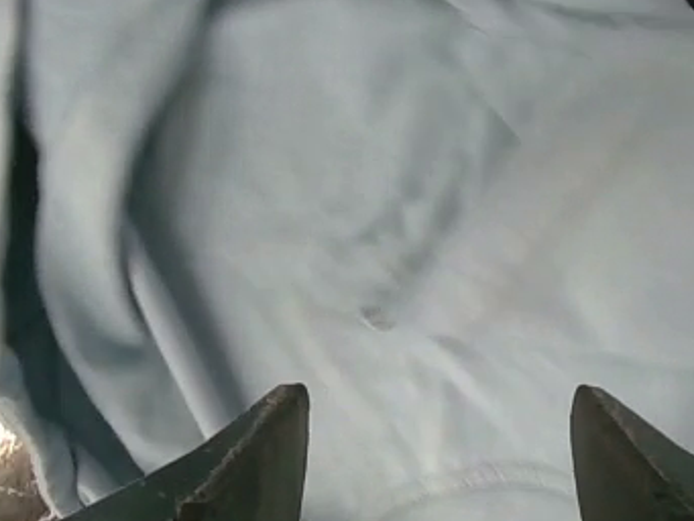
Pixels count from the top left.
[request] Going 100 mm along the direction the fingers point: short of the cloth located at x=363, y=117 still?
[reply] yes
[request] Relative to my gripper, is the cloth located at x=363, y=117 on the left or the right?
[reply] Going by the photo, left.
